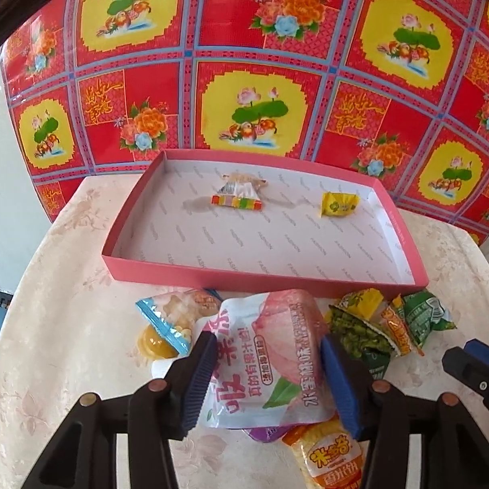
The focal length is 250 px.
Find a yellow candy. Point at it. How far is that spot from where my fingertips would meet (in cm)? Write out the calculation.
Where the fingertips would meet: at (266, 337), depth: about 13.1 cm
Yellow candy: at (338, 204), depth: about 24.4 cm
Forward = object depth - fingertip depth = 24.4 - 13.1 = 11.3 cm
Right of the fingertips: about 7.5 cm
Down from the fingertips: about -10.7 cm
Total distance = sqrt(forward^2 + right^2 + down^2) = sqrt(11.3^2 + 7.5^2 + (-10.7)^2) = 17.3 cm
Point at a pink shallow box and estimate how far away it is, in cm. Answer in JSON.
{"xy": [397, 225], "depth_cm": 24.6}
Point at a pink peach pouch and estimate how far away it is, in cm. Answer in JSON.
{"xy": [273, 353], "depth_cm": 11.0}
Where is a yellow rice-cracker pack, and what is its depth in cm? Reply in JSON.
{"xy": [329, 462], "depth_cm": 10.9}
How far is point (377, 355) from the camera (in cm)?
14.0
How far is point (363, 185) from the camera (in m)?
0.295
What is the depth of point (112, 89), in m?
0.173
